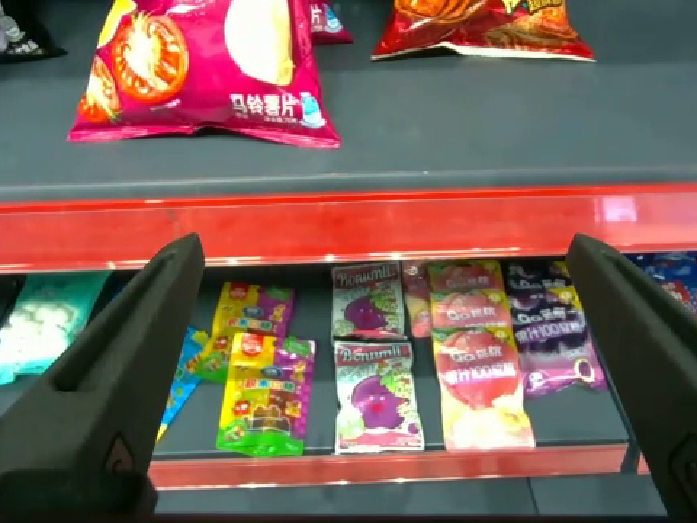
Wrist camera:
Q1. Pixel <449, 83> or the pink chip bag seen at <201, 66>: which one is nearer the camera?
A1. pink chip bag seen at <201, 66>

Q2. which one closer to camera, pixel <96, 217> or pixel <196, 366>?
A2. pixel <96, 217>

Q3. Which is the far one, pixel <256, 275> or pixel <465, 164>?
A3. pixel <256, 275>

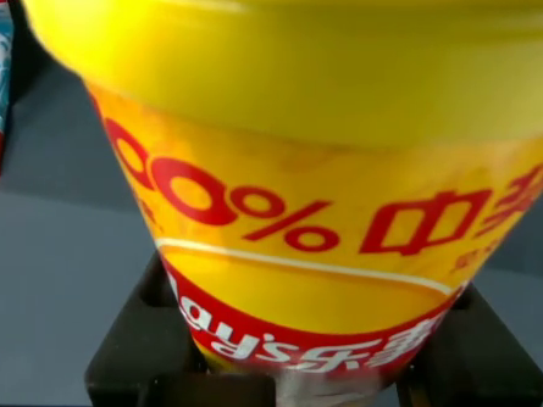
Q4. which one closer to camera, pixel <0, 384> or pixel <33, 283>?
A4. pixel <0, 384>

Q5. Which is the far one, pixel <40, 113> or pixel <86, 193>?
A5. pixel <40, 113>

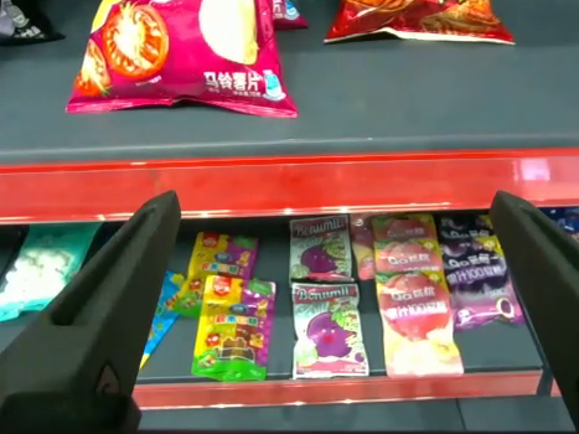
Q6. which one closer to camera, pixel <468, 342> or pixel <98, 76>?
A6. pixel <98, 76>

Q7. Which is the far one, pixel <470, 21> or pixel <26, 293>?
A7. pixel <26, 293>

